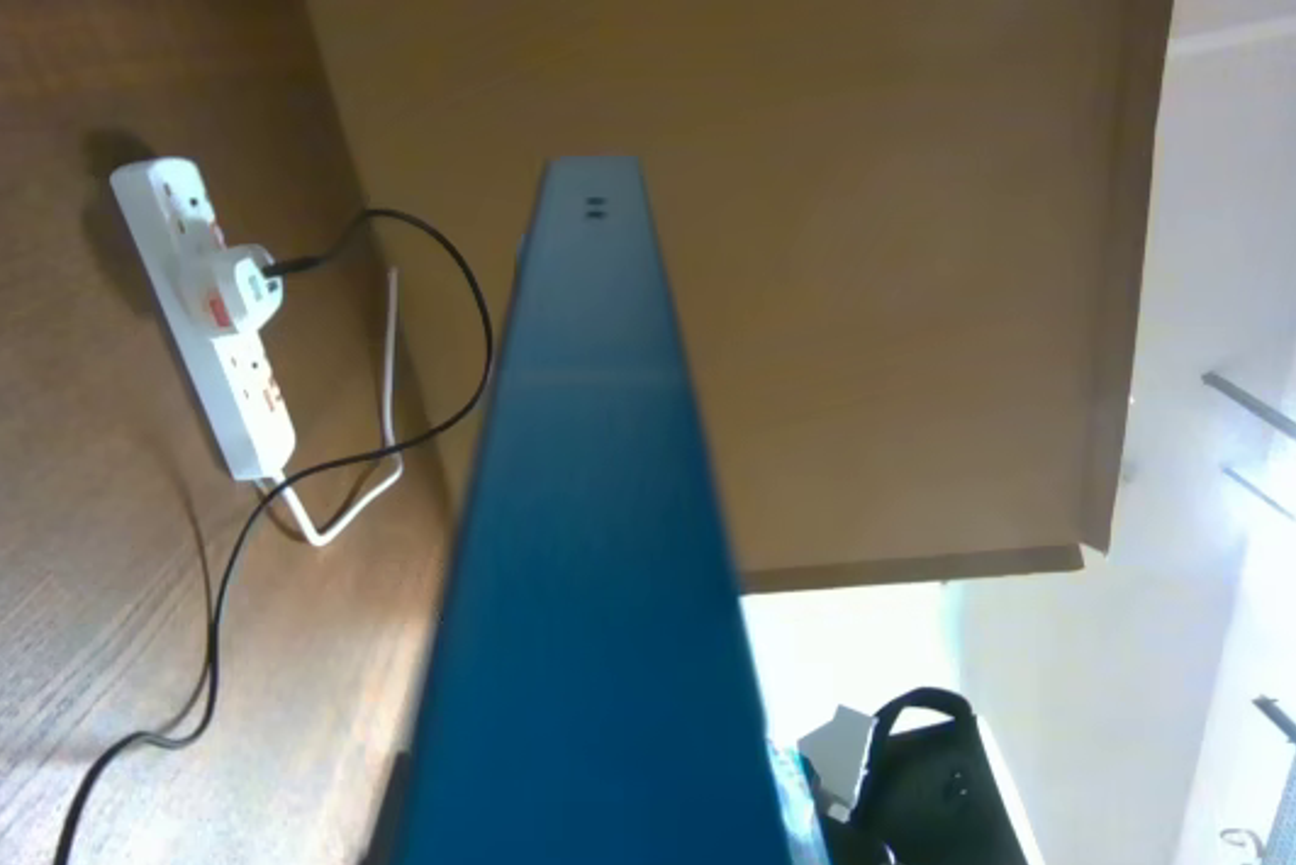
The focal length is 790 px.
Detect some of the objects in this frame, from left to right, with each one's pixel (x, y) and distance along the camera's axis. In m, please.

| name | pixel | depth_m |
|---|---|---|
| white power strip | [215, 298] | 0.460 |
| brown cardboard box | [905, 242] | 0.814 |

